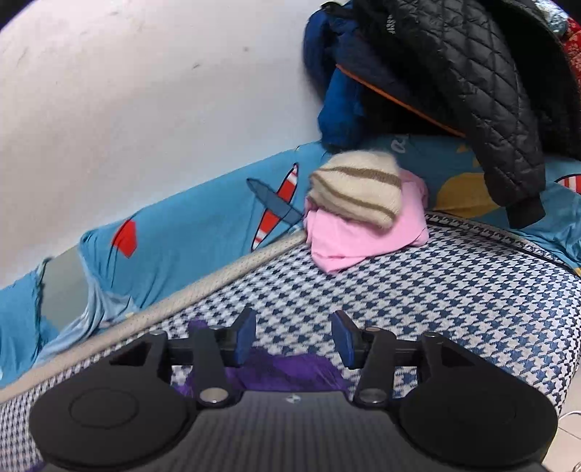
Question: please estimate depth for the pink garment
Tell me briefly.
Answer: I'd say 0.443 m.

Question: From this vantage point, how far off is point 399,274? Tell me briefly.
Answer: Looks like 0.386 m.

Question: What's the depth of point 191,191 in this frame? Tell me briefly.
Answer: Somewhere near 0.491 m.

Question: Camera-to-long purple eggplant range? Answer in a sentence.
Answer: I can't answer that: there isn't a long purple eggplant in the photo.

